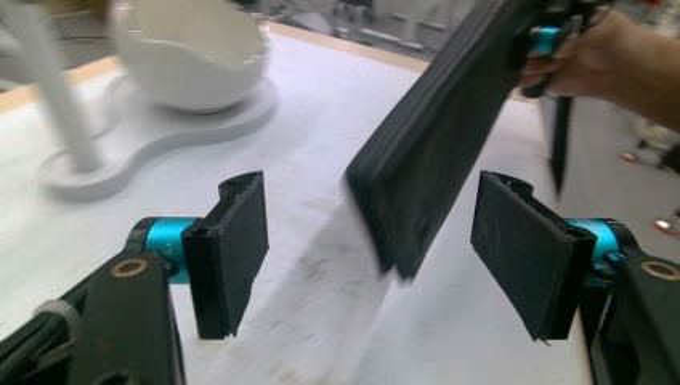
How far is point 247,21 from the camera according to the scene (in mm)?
353

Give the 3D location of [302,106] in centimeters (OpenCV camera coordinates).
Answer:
(-4.4, -10.1, 40.7)

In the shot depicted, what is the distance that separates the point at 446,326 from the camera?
8.63 inches

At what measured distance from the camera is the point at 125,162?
0.274 metres

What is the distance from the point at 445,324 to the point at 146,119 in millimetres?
308

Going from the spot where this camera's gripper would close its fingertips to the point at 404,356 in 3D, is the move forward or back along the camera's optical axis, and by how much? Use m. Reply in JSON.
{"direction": "forward", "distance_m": 0.087}

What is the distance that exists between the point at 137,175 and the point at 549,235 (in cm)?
29.9

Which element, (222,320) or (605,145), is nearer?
(222,320)

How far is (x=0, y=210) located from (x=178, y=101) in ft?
0.491

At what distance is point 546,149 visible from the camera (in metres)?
0.415

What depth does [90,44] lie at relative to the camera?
1957mm

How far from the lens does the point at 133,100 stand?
0.347 meters

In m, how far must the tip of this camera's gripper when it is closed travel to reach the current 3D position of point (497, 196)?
0.039

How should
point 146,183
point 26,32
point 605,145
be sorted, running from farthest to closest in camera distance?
point 605,145, point 146,183, point 26,32

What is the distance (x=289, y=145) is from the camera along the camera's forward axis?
344mm

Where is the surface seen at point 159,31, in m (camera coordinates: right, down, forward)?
(-0.179, -0.160, 0.343)

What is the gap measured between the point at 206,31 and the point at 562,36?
0.329 m

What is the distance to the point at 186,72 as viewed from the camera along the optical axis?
287mm

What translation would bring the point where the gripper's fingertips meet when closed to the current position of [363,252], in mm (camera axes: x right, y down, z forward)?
(7, 36, 141)

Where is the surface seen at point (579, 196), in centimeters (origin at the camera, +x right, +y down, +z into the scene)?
(112.0, 1.8, 161.6)

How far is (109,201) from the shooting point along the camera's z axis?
0.850ft

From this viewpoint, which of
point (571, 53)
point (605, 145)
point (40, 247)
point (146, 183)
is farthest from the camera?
point (605, 145)

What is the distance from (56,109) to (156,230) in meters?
0.217

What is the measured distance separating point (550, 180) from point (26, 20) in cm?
44.5

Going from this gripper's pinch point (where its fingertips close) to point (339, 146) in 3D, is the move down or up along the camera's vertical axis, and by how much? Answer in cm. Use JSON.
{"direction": "up", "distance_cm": 5.4}

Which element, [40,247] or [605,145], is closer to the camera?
[40,247]
